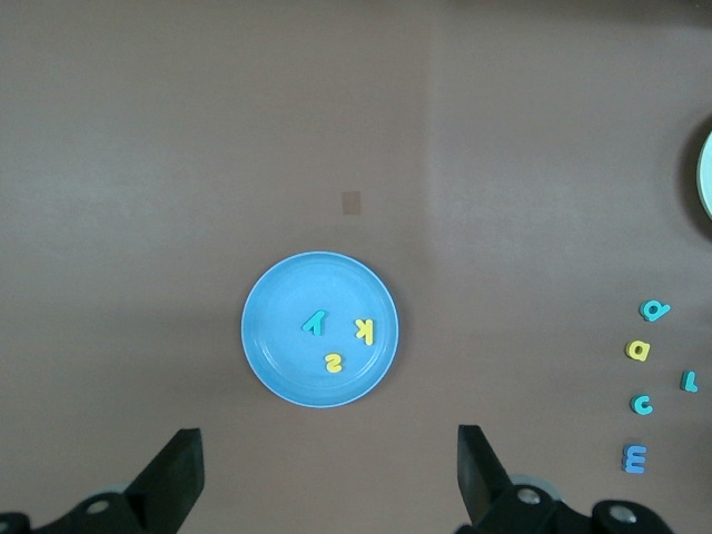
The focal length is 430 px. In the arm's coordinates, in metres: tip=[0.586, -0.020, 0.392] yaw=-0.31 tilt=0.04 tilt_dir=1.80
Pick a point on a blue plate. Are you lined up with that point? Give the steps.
Blue plate: pixel (305, 350)
Spot straight below the gripper: (359, 304)
Gap right in the image ≈ -0.071 m
Gap up in the image ≈ -0.060 m
Image right, in the arm's axes = (cos(yaw), sin(yaw)) = (cos(-0.31), sin(-0.31)) = (0.952, -0.305)
Image up, in the arm's axes = (-sin(yaw), cos(yaw)) = (0.305, 0.952)
Move = gap right × image right + gap up × image up = -0.071 × (0.952, -0.305) + (-0.060) × (0.305, 0.952) = (-0.086, -0.035) m
Target = tip + move = (0.586, -0.020) + (-0.086, -0.035) = (0.500, -0.055) m
Length of the move = √((-0.086)² + (-0.035)²) = 0.093 m
Lined up (within 0.02 m)? 0.093 ≥ 0.02, so no
